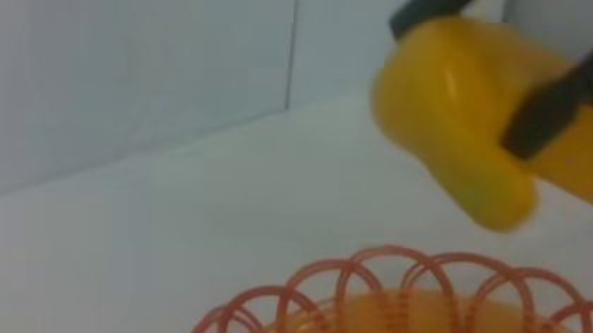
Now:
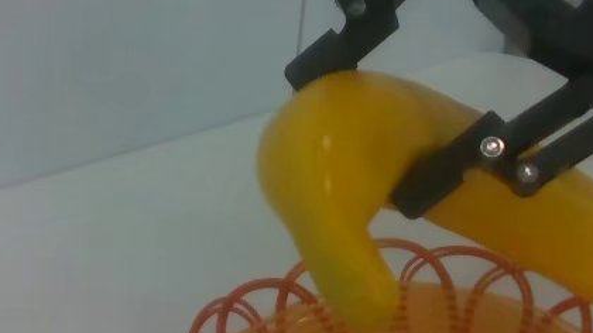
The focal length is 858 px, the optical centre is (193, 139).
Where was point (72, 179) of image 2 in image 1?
[70, 186]
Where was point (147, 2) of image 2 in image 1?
[145, 8]
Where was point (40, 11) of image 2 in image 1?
[38, 18]
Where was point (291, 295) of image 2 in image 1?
[291, 302]
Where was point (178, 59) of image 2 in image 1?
[176, 66]
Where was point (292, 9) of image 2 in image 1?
[290, 15]
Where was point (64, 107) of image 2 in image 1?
[62, 114]
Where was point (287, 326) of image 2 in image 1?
out of view
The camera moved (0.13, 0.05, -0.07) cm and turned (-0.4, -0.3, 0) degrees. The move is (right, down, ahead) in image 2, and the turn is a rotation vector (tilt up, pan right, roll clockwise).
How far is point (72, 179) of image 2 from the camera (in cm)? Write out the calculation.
Match in image 1: (70, 186)
Lens distortion: small
Corrected for the turn = (70, 186) rotated by (0.4, 0.3, 0) degrees = (75, 180)
Shift in x = 75 − 72 = 3 px, too small to triangulate
Depth ≈ 51.4 cm
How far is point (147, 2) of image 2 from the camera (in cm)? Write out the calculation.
Match in image 1: (145, 8)
Lens distortion: small
Corrected for the turn = (145, 8) rotated by (0.4, 0.3, 0) degrees = (149, 2)
Shift in x = 149 − 147 = 2 px, too small to triangulate
Depth ≈ 52.8 cm
